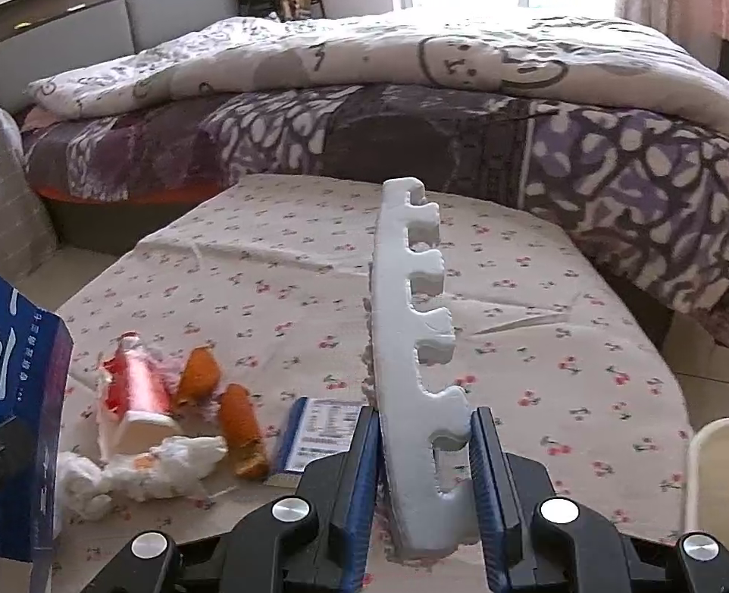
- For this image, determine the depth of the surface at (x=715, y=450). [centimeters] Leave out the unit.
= 23.1
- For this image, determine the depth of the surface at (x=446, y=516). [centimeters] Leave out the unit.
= 10.0
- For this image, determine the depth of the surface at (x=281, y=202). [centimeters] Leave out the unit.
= 55.2
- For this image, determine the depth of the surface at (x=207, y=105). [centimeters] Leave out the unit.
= 77.0
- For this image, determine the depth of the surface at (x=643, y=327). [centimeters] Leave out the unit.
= 55.4
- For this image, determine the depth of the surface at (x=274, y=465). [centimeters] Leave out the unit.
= 27.1
